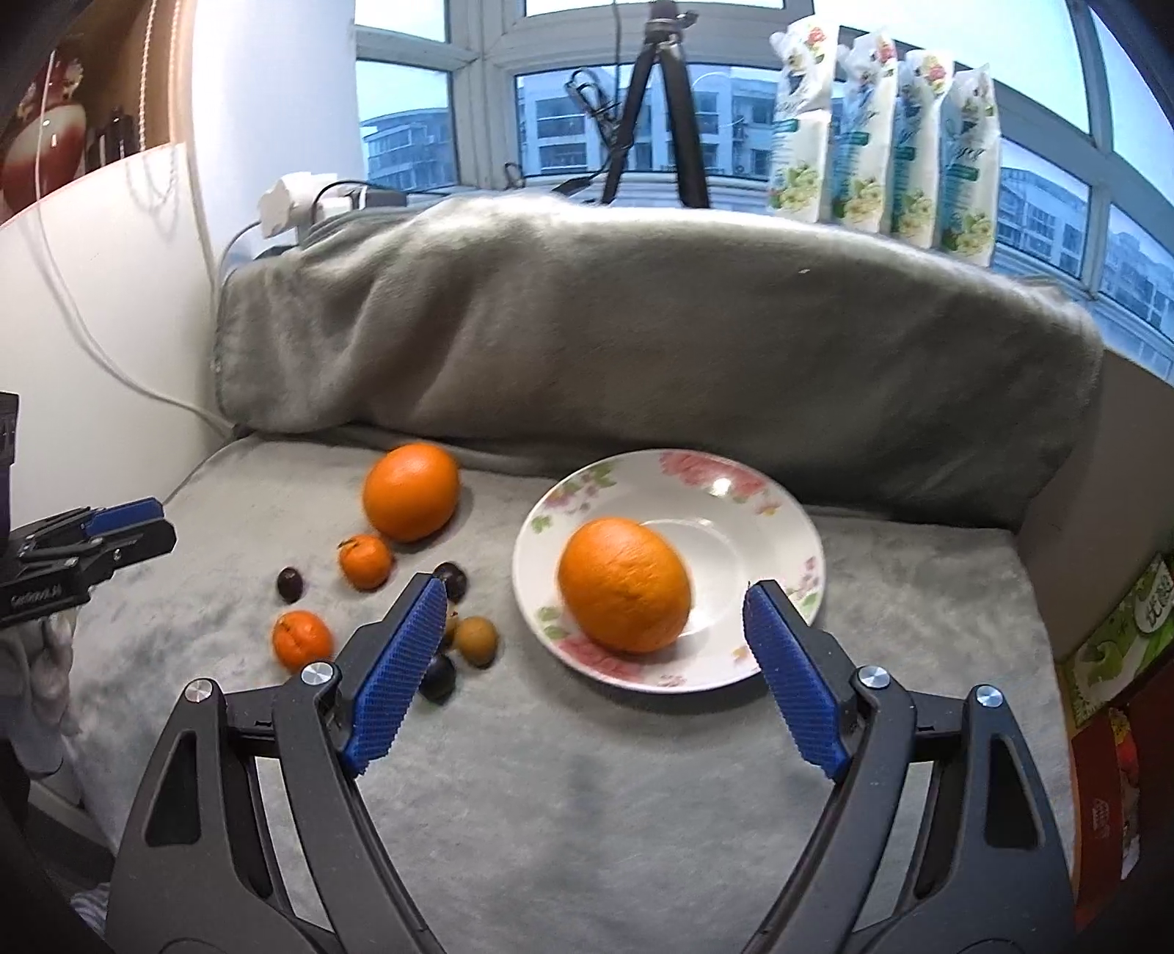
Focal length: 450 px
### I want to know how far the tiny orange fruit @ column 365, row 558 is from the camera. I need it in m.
Roughly 0.259 meters.

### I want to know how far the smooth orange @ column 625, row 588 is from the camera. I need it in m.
Roughly 0.187 meters.

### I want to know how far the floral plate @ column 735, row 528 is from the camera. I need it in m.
Roughly 0.281 meters.

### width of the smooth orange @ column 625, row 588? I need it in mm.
Roughly 65 millimeters.

